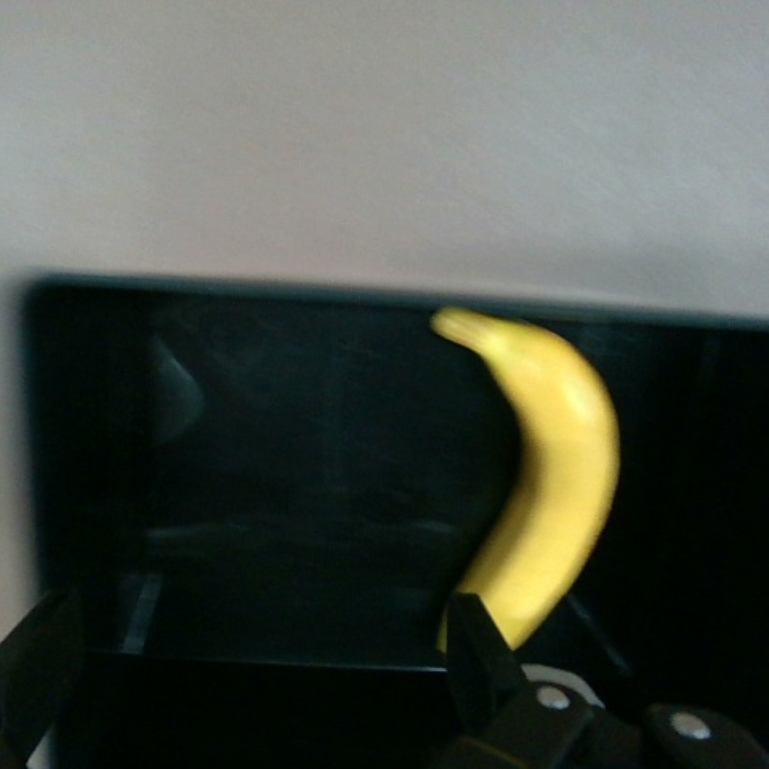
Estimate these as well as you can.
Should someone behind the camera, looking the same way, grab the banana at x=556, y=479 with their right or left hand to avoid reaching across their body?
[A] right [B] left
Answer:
A
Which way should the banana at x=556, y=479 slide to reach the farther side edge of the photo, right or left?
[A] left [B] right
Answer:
A
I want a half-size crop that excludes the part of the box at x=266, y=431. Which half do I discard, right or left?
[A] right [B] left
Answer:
B
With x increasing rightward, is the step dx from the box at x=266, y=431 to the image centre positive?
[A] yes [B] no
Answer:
A
